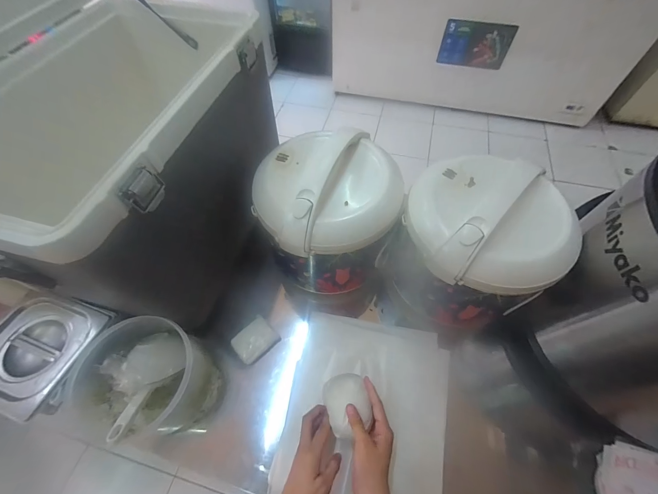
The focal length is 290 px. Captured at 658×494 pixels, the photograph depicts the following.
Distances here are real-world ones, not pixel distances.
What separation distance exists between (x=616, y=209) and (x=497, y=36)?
1.960 m

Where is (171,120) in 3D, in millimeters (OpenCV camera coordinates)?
(-193, -155, 351)

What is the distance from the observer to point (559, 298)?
18.01 inches

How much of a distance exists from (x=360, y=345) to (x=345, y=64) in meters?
2.281

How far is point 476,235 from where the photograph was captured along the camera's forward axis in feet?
1.234

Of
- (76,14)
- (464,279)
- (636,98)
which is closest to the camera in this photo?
(464,279)

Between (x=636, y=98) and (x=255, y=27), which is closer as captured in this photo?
(x=255, y=27)

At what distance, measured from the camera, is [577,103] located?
193.1cm

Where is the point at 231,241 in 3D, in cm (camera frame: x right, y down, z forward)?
(-20.3, -1.1, 59.6)

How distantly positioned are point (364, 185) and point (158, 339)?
42.3 centimetres

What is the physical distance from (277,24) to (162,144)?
2.493m

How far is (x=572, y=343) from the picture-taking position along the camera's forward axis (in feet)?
1.559

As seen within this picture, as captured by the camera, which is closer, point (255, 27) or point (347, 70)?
point (255, 27)

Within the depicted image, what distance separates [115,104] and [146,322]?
1.362ft

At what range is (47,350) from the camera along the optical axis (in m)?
0.448

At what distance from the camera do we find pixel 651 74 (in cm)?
173.2

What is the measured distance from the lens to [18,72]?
1.385 ft

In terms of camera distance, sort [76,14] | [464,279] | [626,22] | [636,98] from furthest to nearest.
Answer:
[636,98], [626,22], [76,14], [464,279]

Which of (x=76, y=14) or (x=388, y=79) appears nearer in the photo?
(x=76, y=14)

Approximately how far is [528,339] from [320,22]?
2549 millimetres

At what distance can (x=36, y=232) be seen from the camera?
257 millimetres

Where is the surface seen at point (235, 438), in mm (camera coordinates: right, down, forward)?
(-292, 599, 896)

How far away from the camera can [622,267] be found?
1.133 ft
